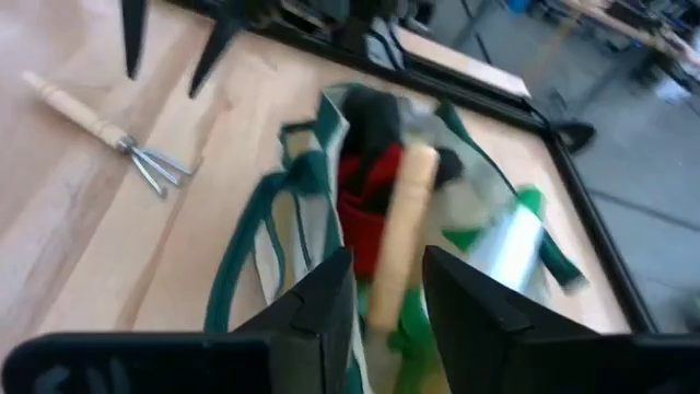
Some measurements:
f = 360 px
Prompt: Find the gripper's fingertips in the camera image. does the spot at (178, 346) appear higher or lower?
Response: lower

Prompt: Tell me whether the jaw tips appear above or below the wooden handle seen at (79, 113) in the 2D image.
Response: below

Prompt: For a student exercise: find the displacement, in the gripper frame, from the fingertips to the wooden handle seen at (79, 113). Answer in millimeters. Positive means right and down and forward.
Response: -230, -22, 192

